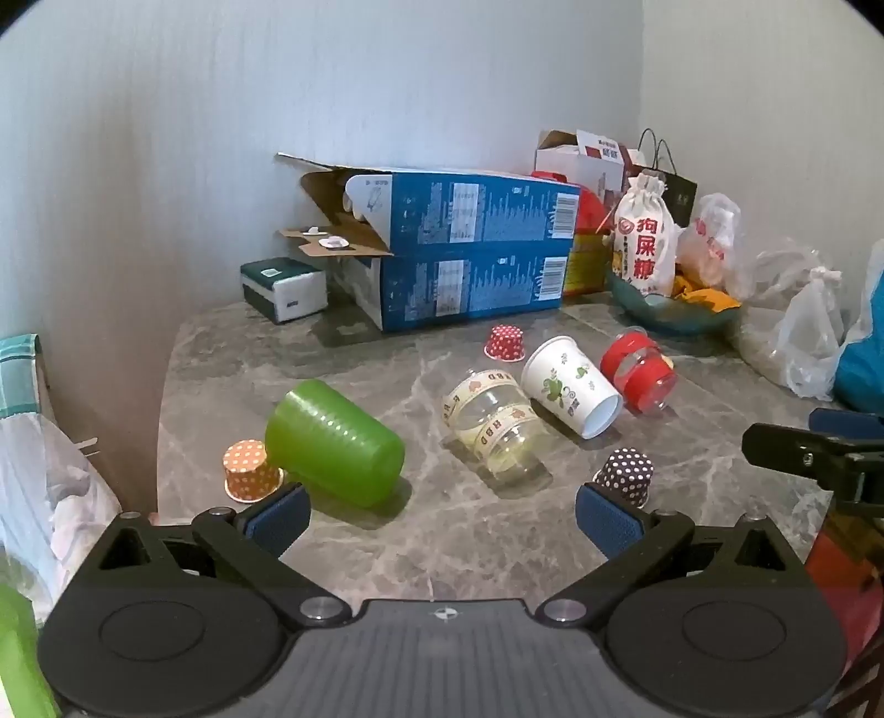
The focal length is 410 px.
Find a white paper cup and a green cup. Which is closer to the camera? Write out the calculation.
White paper cup: pixel (559, 377), depth ≈ 35.5 cm
Green cup: pixel (320, 437), depth ≈ 25.9 cm
Depths: 25.9 < 35.5
Closer to the camera: green cup
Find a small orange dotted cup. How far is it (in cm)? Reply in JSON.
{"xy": [250, 477], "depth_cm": 27.0}
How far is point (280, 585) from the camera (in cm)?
6.3
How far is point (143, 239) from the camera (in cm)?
48.8
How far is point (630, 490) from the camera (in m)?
0.280
